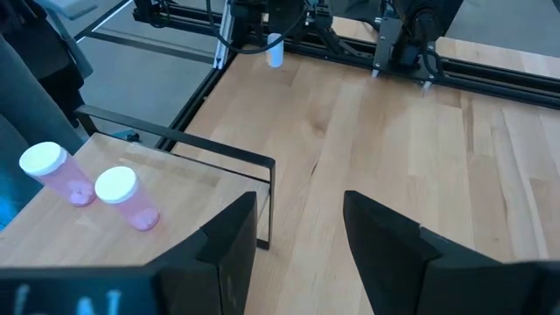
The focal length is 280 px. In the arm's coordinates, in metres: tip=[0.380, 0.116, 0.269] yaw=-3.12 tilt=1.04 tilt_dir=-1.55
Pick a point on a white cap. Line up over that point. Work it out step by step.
White cap: pixel (44, 157)
Spot straight below the gripper: below the picture
Offset right in the picture ≈ -0.182 m
Offset up in the picture ≈ 0.074 m
Picture right, in the arm's axes = (cos(yaw), sin(yaw)) = (cos(-3.12), sin(-3.12)) = (-1.000, -0.022)
Picture up, in the arm's axes = (-sin(yaw), cos(yaw)) = (0.022, -1.000)
Move = offset right × picture right + offset up × picture up = -0.182 × (-1.000, -0.022) + 0.074 × (0.022, -1.000) = (0.184, -0.070) m
Goal = tip + move = (0.380, 0.116) + (0.184, -0.070) = (0.564, 0.046) m
Distance to move = √(0.184² + (-0.070)²) = 0.197 m
Already lined up (within 0.02 m)? 0.197 ≥ 0.02, so no
